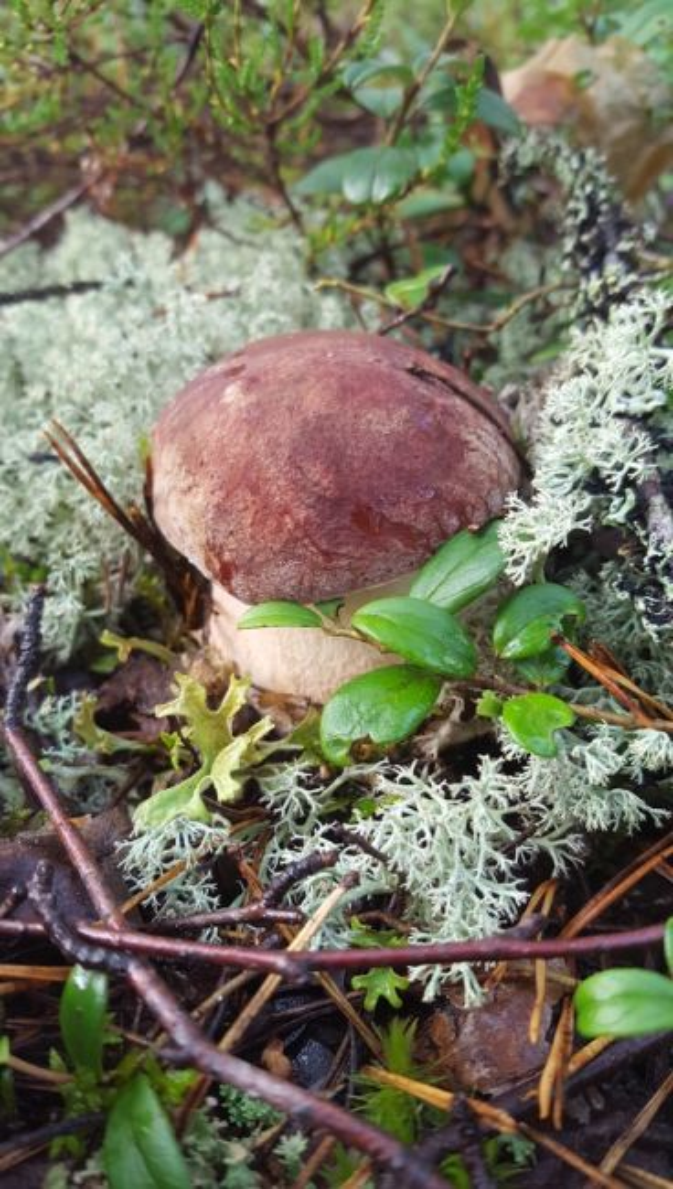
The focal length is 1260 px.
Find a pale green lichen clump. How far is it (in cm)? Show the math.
Position in the image: (456, 835)
Endpoints: (266, 871), (639, 798)
Apparent size = √((639 − 266)² + (871 − 798)²) = 380 px
True size ≈ 6.3 cm
Distance from the camera = focal length × true size ÷ apparent size = 1260 × 6.3 ÷ 380 = 20.9 cm
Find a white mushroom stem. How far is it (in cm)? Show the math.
Position in the image: (297, 646)
Endpoints: (213, 646), (397, 657)
Apparent size = √((397 − 213)² + (657 − 646)²) = 184 px
True size ≈ 3.5 cm
Distance from the camera = focal length × true size ÷ apparent size = 1260 × 3.5 ÷ 184 = 24.0 cm
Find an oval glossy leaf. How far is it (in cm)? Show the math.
Position in the image: (419, 633)
Endpoints: (361, 608), (476, 661)
Apparent size = √((476 − 361)² + (661 − 608)²) = 127 px
True size ≈ 2.0 cm
Distance from the camera = focal length × true size ÷ apparent size = 1260 × 2.0 ÷ 127 = 19.8 cm
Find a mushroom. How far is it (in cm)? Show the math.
Position in the image: (320, 485)
Endpoints: (207, 628), (452, 368)
Apparent size = √((452 − 207)² + (628 − 368)²) = 357 px
True size ≈ 6.3 cm
Distance from the camera = focal length × true size ÷ apparent size = 1260 × 6.3 ÷ 357 = 22.2 cm
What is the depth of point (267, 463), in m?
0.218
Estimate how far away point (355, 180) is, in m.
0.301
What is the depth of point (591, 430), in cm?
22.4
